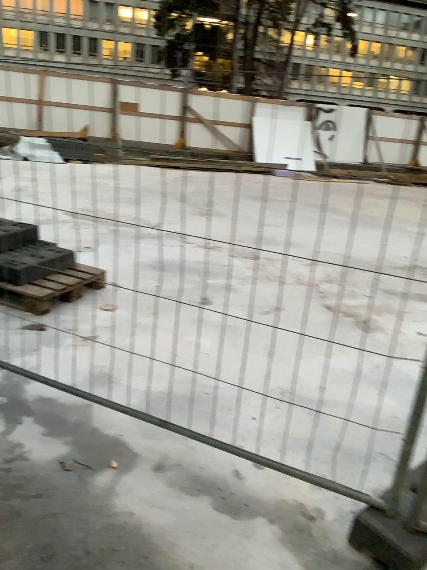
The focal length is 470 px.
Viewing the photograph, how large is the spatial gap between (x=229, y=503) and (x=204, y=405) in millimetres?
682

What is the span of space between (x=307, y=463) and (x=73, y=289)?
7.80 feet

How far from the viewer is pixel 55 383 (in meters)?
2.51

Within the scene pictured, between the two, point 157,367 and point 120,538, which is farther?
point 157,367

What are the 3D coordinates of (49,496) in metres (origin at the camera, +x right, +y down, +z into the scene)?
(-0.64, 0.86, 1.86)

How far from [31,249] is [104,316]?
1.03 m

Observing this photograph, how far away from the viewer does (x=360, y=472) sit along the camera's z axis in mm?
2158

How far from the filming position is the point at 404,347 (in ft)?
11.0

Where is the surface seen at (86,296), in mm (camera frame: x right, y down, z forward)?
(-1032, 142, 3869)

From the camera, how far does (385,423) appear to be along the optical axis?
8.28 feet

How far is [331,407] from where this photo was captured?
265 cm

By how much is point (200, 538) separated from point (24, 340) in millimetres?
1853

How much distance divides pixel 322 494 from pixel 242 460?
37 cm

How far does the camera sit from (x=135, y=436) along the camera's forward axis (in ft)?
7.32

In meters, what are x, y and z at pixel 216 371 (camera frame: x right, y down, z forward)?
(0.02, 0.56, 2.87)

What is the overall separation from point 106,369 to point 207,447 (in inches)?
34.8

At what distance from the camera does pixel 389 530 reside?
1704 mm

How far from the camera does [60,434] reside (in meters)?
2.20

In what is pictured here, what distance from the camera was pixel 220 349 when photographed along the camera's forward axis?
3.14 metres
